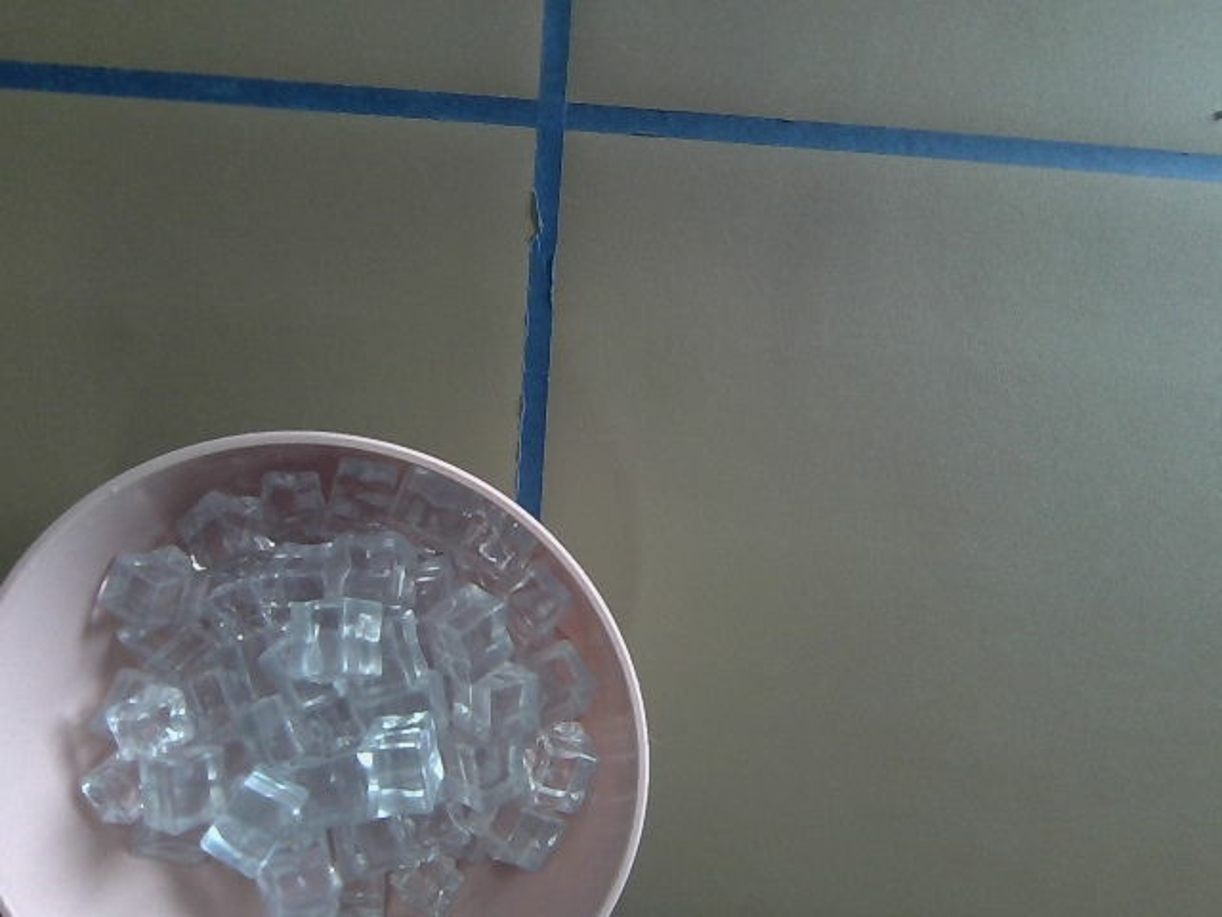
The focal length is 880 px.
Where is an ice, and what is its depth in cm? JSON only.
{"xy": [180, 782], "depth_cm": 29.5}
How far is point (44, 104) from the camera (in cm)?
32.7
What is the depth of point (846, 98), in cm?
33.9
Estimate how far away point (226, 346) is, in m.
0.340
